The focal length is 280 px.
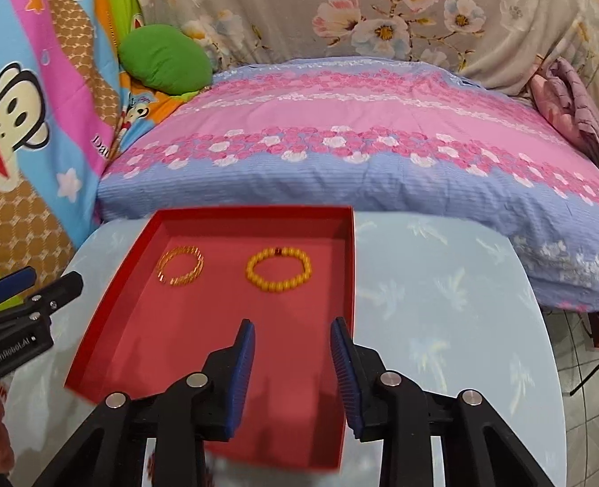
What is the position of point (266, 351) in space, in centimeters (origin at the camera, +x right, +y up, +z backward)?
(-2.9, -9.5, -23.1)

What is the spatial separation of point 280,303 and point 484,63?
44.53 inches

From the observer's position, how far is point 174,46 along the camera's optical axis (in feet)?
2.155

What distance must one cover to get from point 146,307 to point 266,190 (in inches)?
8.87

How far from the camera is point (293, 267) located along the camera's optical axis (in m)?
0.296

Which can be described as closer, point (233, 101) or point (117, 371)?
point (117, 371)

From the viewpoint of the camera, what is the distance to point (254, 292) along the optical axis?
277 millimetres

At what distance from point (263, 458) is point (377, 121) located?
0.540m

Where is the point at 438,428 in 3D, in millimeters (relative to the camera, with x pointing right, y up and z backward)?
(42, -55, -61)

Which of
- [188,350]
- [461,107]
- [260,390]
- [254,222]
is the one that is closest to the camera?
[260,390]

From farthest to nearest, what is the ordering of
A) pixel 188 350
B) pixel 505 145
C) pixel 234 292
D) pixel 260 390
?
pixel 505 145 → pixel 234 292 → pixel 188 350 → pixel 260 390

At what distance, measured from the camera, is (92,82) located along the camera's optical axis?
16.10 inches

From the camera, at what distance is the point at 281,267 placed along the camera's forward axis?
297 mm

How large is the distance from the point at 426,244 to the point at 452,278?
55mm

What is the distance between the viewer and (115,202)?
440 millimetres

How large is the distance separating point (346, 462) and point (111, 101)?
77.9 centimetres

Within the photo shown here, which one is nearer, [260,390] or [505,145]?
[260,390]

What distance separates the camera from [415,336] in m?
0.225

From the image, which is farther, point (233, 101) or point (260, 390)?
point (233, 101)

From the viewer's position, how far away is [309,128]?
47.3cm

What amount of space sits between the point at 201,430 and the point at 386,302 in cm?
22.4

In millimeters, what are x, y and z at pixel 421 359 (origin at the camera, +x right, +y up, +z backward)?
(107, -99, -209)

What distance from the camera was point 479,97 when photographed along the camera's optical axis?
0.676m
